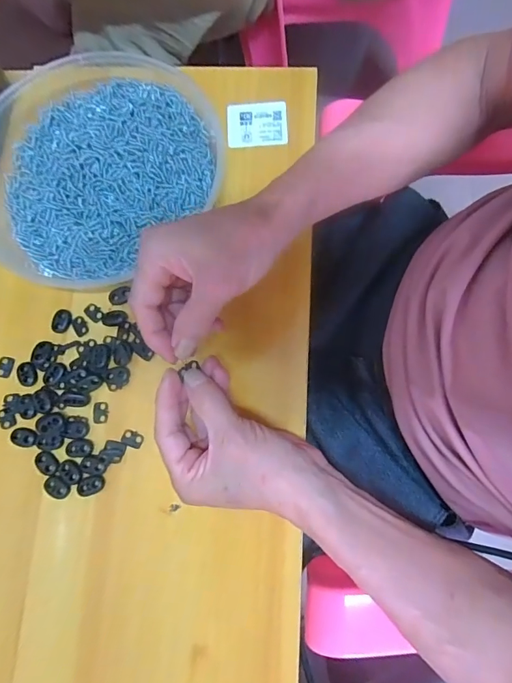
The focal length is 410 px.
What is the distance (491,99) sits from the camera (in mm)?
299

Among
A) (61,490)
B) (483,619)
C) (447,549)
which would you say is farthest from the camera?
(61,490)

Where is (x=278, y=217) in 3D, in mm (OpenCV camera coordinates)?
(19, -86, 284)

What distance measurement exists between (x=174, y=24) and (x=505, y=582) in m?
0.83

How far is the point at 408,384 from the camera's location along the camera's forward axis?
0.32 m

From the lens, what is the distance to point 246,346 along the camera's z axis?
380 mm

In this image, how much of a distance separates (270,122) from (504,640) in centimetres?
46.9

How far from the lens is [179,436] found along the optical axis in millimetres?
297

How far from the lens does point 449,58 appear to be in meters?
0.30

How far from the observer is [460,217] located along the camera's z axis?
14.04 inches

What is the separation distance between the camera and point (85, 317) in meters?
0.40

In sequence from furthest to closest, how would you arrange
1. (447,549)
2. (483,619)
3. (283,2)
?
(283,2) > (447,549) > (483,619)

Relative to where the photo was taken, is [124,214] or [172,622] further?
[124,214]

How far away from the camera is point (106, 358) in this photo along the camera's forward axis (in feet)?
1.25

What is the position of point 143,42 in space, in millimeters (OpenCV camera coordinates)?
(-169, -481, 693)

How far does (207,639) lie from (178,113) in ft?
1.47

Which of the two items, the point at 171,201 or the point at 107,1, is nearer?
the point at 171,201

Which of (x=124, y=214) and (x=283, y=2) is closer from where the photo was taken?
(x=124, y=214)

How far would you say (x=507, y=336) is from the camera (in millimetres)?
249

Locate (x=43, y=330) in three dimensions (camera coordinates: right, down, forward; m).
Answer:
(-0.185, -0.010, 0.405)

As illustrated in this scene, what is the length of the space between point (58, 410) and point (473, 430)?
13.24 inches

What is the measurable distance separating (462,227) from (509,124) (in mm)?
112

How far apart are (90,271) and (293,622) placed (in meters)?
0.34
